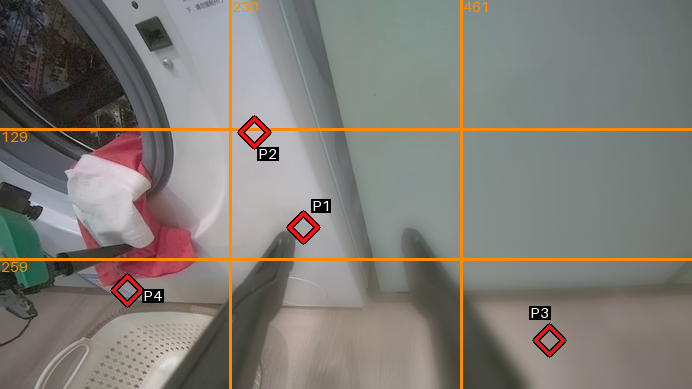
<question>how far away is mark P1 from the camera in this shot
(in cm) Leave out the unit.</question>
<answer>32.8</answer>
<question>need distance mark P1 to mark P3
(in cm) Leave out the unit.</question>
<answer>42.5</answer>
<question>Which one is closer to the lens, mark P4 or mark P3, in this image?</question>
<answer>mark P3</answer>
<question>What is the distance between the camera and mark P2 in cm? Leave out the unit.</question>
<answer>23.8</answer>
